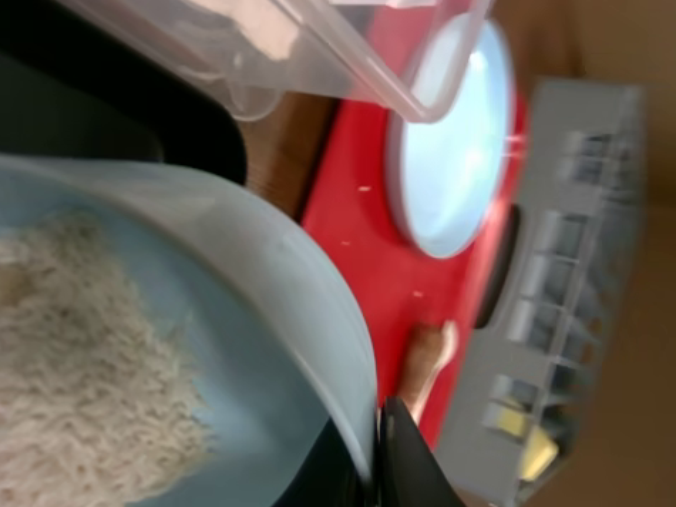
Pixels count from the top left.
- What's the length of the vector from the point at column 550, row 301 to the point at column 359, row 436? (Unit: mm) Answer in JSON.
- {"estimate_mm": 460}
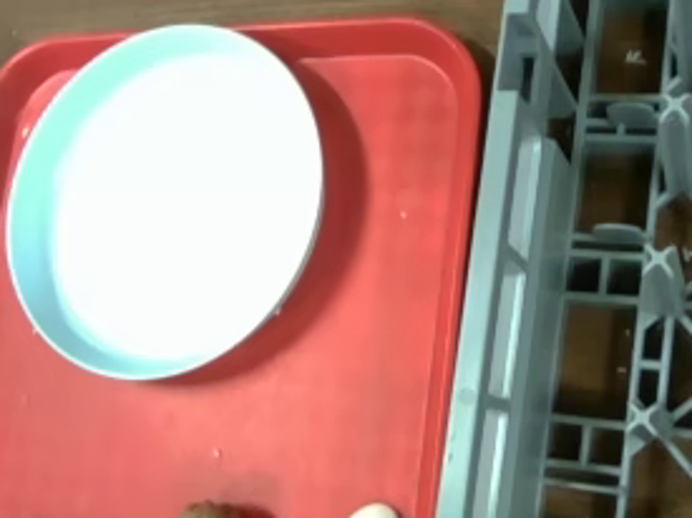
- What's the length of the vector from the point at column 469, row 202 to the point at column 524, row 217? (Unit: mm) Answer in JSON.
- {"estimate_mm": 73}
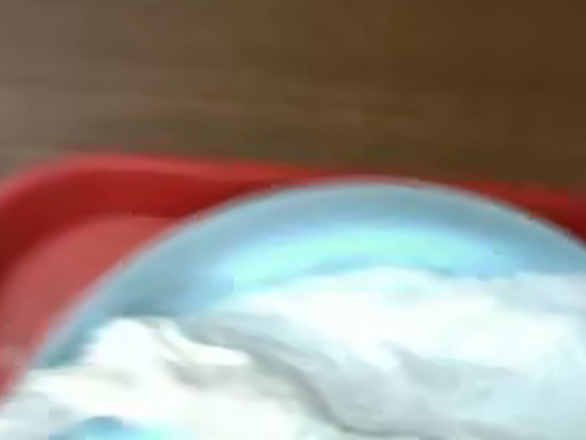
- What's the length of the vector from the point at column 485, row 350 to the point at column 401, row 360? (Unit: mm) Answer in JSON.
- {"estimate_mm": 23}
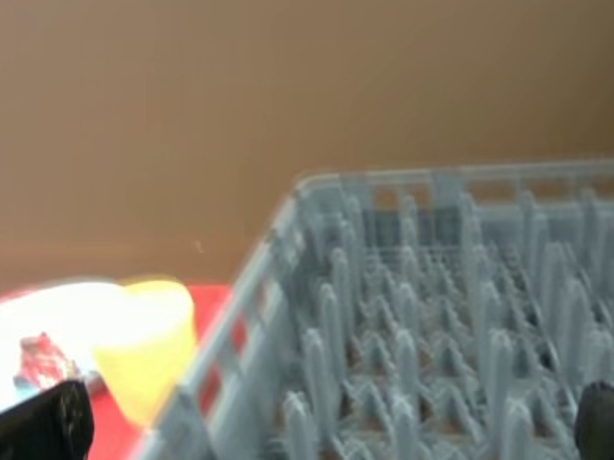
- What's the length of the vector from the point at column 280, row 423 to the point at column 311, row 273? (Unit: mm) Answer in JSON.
- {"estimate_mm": 187}
